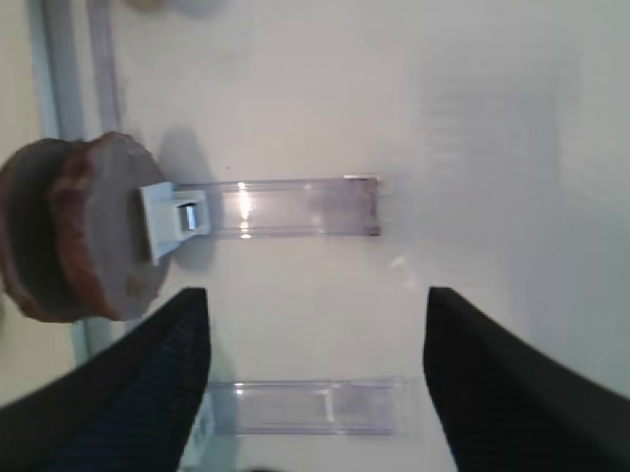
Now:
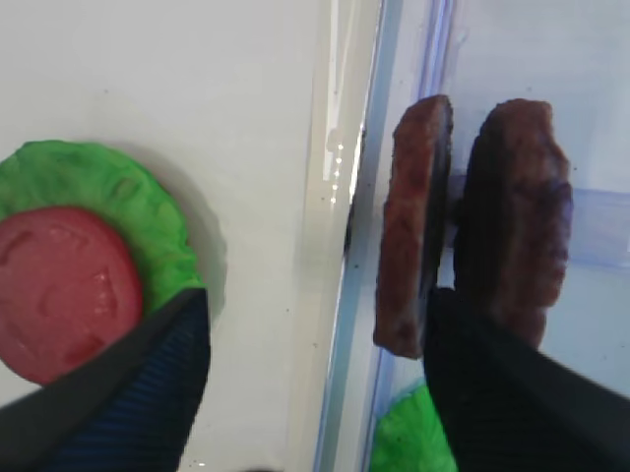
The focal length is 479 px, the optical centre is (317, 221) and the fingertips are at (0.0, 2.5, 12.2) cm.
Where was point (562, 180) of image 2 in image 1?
[74, 189]
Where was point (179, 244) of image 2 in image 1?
out of view
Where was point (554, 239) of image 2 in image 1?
[69, 227]
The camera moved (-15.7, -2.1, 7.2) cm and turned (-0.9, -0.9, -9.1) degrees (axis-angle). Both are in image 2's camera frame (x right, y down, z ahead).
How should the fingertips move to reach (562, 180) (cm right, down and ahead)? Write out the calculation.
Same point in image 1: (74, 189)
Lens distortion: small
With the camera's turn undone = (74, 189) rotated by (0.9, 0.9, 9.1) degrees = (92, 145)
Parallax in x = 92 - 562 = -470 px
Pixels from centre = 92 - 317 = -225 px
Depth = (focal length · move right - pixels from centre · move ahead) / parallax = (479 · (-15.7) - (-225) · 7.2) / (-470) = (-7520.3 - (-1620)) / (-470) = -5900.3 / (-470) = 12.6 cm
Right of the camera = (x - centre x) · depth / focal length = (562 - 317) · 12.6 / 479 = 6.4 cm
Down from the camera = (y - centre y) · depth / focal length = (180 - 221) · 12.6 / 479 = -1.1 cm
From the fingertips = (right, down, depth) - fingertips = (6.4, -1.1, 12.6) - (0.0, 2.5, 12.2) = (6.4, -3.6, 0.4) cm
Between the fingers? no
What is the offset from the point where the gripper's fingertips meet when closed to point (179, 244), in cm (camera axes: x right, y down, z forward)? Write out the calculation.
Same point in image 1: out of view, so can't triangulate
Estimated depth ≈ 21.2 cm
Right of the camera = (x - centre x) · depth / focal length = (179 - 317) · 21.2 / 479 = -6.1 cm
Down from the camera = (y - centre y) · depth / focal length = (244 - 221) · 21.2 / 479 = 1.0 cm
From the fingertips = (right, down, depth) - fingertips = (-6.1, 1.0, 21.2) - (0.0, 2.5, 12.2) = (-6.1, -1.5, 9.0) cm
Between the fingers? no
